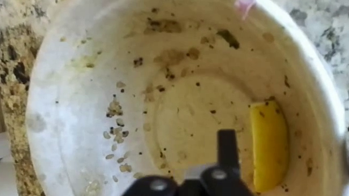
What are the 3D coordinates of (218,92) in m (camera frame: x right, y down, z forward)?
(0.028, -0.004, 0.246)

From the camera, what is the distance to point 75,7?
0.210 metres

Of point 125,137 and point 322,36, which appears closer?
point 322,36

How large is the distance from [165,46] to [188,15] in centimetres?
3.2

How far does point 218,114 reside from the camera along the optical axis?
0.823 ft

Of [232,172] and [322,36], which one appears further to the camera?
[322,36]

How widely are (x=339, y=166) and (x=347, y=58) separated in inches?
3.16

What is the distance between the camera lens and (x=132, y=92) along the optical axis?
0.259m

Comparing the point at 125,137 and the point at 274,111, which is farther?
the point at 125,137

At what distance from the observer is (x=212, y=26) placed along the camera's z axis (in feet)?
0.701

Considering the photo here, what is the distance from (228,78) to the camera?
238mm

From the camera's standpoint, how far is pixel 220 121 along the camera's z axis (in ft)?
0.825

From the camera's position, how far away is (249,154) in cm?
23.8

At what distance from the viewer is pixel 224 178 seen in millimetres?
121

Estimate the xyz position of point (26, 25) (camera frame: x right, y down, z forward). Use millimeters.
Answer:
(-121, -60, 351)

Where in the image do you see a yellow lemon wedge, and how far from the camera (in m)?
[269, 144], 0.216 m

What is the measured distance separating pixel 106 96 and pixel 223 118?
75 mm

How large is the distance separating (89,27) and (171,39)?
0.147 ft
